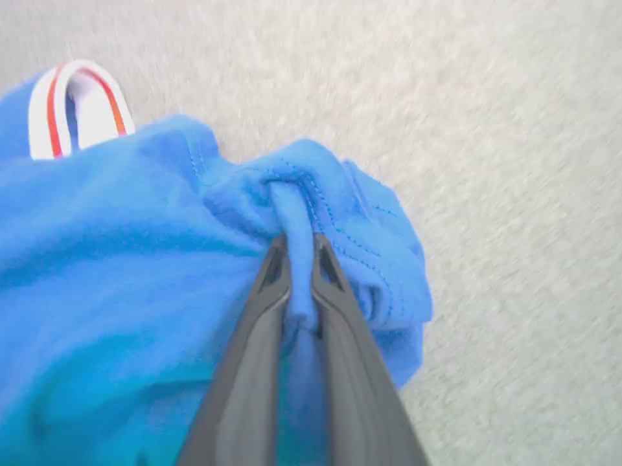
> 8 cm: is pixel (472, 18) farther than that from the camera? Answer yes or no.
yes
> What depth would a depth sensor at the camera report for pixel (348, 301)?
Somewhere near 8.2 cm.
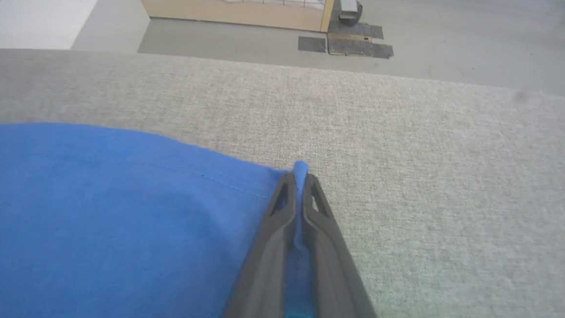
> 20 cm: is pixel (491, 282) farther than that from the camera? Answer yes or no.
no
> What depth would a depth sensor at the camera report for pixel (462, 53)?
Somewhere near 65.5 cm.
